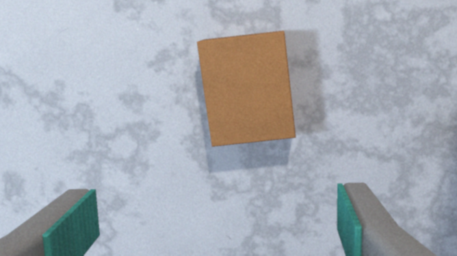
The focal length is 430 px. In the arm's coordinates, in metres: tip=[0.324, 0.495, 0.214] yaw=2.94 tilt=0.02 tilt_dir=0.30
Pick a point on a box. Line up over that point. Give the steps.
Box: at (247, 88)
Where the gripper would land: (250, 104)
Gap right in the picture ≈ -0.002 m
Gap up in the picture ≈ 0.011 m
Picture right, in the arm's axes = (cos(yaw), sin(yaw)) = (cos(2.94), sin(2.94)) = (-0.980, 0.200)
Picture up, in the arm's axes = (-sin(yaw), cos(yaw)) = (-0.200, -0.980)
Move = gap right · picture right + gap up · picture up = -0.002 · (-0.980, 0.200) + 0.011 · (-0.200, -0.980) = (0.000, -0.011) m
New position = tip + move = (0.324, 0.495) + (0.000, -0.011) = (0.324, 0.484) m
Length of the move = √(0.000² + (-0.011)²) = 0.011 m
Lined up before the move (within 0.02 m)? 0.011 < 0.02, so yes
